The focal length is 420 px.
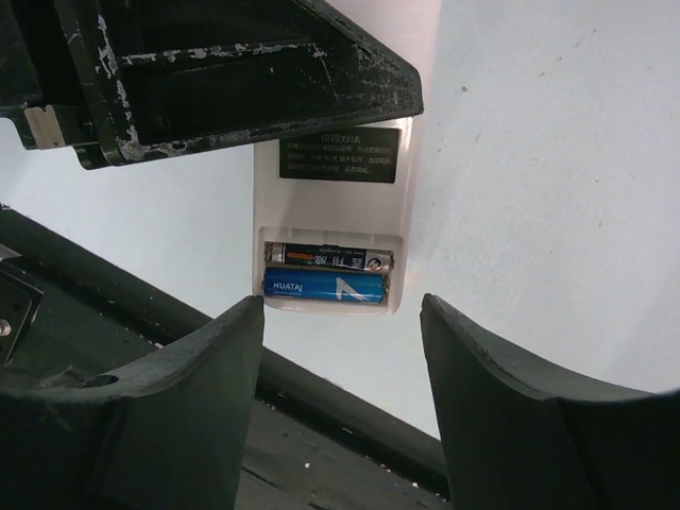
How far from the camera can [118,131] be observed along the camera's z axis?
10.3 cm

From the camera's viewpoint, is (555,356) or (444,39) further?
(555,356)

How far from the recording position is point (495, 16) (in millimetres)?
293

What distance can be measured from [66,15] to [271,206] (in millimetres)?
69

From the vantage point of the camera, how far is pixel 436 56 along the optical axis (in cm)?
29.8

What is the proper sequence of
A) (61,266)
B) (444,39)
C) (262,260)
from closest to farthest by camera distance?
(262,260) < (444,39) < (61,266)

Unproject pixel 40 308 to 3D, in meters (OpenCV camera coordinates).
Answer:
(-0.247, 0.041, 0.334)

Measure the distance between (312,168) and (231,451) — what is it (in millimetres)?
83

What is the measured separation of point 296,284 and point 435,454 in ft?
0.864

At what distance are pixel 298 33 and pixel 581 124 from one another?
265 mm

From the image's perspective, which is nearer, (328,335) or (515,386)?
(515,386)

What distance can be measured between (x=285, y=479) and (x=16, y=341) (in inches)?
9.73

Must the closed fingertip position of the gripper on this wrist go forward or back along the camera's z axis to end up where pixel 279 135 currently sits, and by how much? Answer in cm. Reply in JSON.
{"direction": "back", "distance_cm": 3.3}

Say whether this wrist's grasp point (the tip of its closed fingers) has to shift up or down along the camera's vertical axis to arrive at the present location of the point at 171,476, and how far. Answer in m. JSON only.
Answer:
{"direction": "down", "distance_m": 0.022}

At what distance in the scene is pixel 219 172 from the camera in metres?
0.317

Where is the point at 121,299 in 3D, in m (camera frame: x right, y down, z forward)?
(-0.184, 0.034, 0.340)

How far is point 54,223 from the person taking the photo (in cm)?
33.0

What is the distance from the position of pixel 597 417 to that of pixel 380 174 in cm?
9.7

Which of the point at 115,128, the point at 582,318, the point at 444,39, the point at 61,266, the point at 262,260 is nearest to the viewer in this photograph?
the point at 115,128

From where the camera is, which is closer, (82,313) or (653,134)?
(653,134)

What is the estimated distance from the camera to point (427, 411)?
0.333 m

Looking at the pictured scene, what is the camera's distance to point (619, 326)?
31.7cm

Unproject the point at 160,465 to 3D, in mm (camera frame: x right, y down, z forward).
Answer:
(-31, 35, 68)

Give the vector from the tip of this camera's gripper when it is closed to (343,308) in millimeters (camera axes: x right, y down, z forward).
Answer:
(1, 1, -2)

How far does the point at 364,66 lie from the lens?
0.379 ft

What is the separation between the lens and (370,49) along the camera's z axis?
4.55 inches

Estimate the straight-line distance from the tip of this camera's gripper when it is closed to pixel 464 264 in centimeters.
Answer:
19.2
